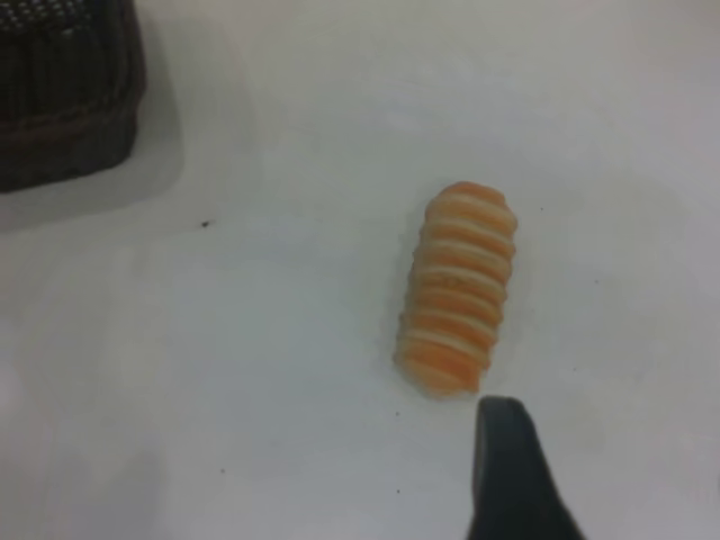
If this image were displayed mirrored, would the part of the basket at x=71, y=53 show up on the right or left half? Right
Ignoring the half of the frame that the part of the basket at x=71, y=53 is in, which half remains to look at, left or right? Right
